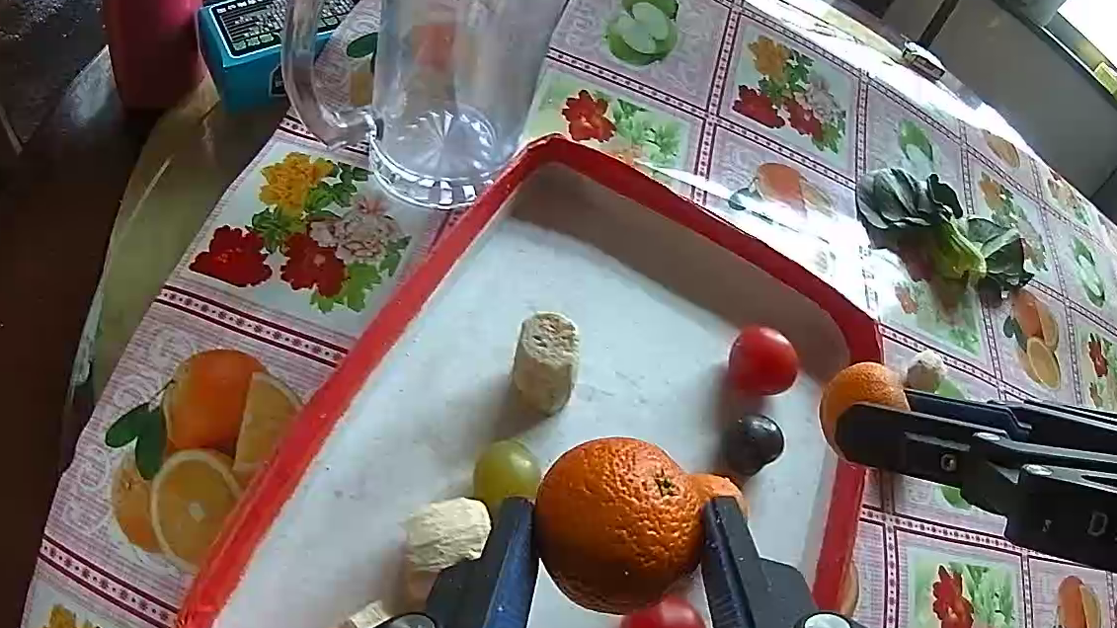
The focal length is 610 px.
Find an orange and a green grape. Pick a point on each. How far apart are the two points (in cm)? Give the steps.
Orange: at (616, 504), depth ≈ 10.9 cm
Green grape: at (507, 468), depth ≈ 20.8 cm
Offset in the image plane ≈ 4.0 cm
Depth offset = 20.8 − 10.9 = 9.9 cm
Straight-line distance = √(offset in the image plane² + depth offset²) = √(4.0² + 9.9²) = 10.7 cm
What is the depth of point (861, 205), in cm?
40.2
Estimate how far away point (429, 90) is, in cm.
22.9
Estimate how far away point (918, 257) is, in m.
0.406
